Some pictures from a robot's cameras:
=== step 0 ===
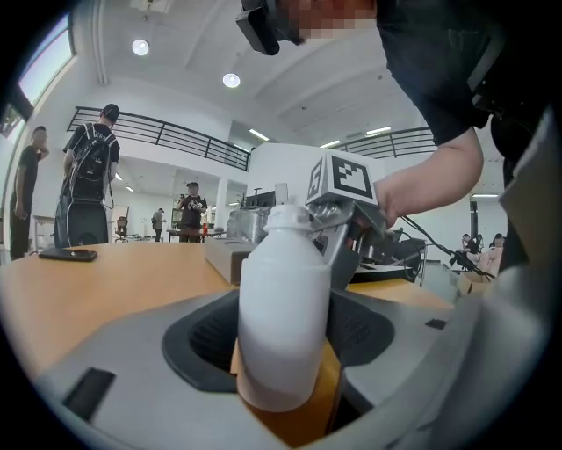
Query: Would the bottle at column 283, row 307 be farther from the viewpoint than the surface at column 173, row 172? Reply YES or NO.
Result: NO
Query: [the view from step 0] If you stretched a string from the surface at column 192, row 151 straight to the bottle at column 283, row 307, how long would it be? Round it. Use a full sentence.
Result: As the crow flies, the surface at column 192, row 151 to the bottle at column 283, row 307 is 6.1 meters.
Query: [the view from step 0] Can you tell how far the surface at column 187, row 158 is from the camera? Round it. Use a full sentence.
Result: The camera is separated from the surface at column 187, row 158 by 3.9 meters.
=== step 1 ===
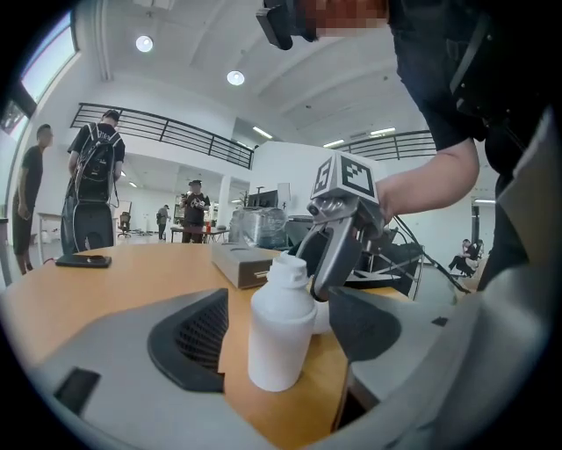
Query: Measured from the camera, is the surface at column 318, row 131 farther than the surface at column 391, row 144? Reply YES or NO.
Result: YES
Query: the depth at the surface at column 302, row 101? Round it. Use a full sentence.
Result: The distance between the lens and the surface at column 302, row 101 is 5.4 meters.
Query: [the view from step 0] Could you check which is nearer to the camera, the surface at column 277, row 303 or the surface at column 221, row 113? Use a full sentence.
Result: Weighing the surface at column 277, row 303 against the surface at column 221, row 113 for camera distance, the nearer is the surface at column 277, row 303.
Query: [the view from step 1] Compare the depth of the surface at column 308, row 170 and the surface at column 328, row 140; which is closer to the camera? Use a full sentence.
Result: Measured from the camera, the closer of the surface at column 308, row 170 and the surface at column 328, row 140 is the surface at column 308, row 170.
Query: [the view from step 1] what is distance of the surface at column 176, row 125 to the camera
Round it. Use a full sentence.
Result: The distance between the lens and the surface at column 176, row 125 is 3.5 meters.
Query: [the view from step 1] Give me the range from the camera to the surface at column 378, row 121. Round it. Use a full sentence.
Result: The scene depth at the surface at column 378, row 121 is 5.4 meters.
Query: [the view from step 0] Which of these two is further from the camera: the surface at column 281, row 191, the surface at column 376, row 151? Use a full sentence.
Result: Comparing how far the surface at column 281, row 191 and the surface at column 376, row 151 are from the camera, the farther is the surface at column 376, row 151.
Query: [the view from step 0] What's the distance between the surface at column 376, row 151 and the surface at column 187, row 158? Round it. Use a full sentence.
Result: The surface at column 376, row 151 and the surface at column 187, row 158 are 7.2 meters apart.
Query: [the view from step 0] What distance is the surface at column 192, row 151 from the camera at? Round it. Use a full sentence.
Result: The scene depth at the surface at column 192, row 151 is 4.3 meters.
